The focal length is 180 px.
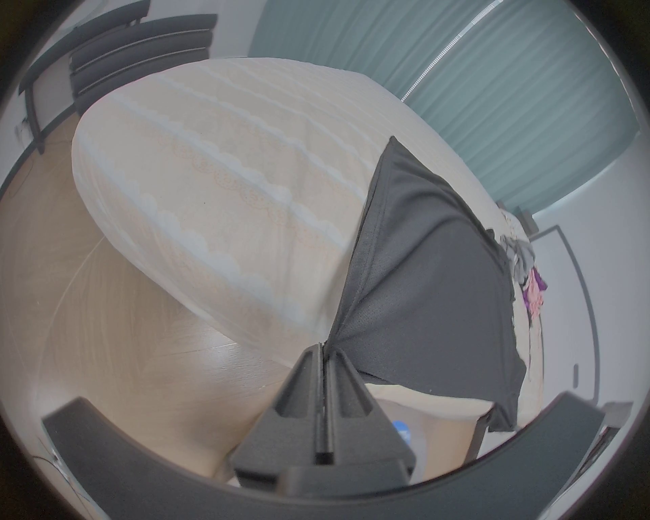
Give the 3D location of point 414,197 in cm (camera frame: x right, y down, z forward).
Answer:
(13.0, -9.0, 23.0)

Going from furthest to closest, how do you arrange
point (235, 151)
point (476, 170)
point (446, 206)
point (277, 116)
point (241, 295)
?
point (476, 170) > point (446, 206) > point (277, 116) > point (235, 151) > point (241, 295)

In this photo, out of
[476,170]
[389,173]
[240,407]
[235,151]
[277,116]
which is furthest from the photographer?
[476,170]

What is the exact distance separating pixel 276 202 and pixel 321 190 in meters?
0.053

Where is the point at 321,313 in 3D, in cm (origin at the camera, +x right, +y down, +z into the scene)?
(-0.3, 4.0, 12.8)

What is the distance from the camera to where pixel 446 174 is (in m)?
0.448

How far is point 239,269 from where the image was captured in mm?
115

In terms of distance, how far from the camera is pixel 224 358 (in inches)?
15.81

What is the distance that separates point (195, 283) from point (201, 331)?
415 mm

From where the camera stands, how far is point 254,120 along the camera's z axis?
0.547 ft

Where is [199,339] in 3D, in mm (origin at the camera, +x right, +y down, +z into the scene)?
(-339, 214, 390)

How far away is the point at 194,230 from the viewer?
0.352 ft

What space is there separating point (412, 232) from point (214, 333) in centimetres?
51.7

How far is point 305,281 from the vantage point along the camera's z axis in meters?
0.130

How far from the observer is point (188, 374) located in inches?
13.28

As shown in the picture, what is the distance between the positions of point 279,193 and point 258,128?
0.100 m

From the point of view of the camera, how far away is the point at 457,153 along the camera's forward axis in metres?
1.171

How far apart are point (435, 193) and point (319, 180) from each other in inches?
8.75

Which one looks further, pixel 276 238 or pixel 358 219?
pixel 358 219

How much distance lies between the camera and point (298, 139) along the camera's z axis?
7.24 inches

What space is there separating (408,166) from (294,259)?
0.267m

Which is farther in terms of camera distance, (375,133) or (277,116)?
(375,133)

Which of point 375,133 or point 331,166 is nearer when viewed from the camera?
point 331,166
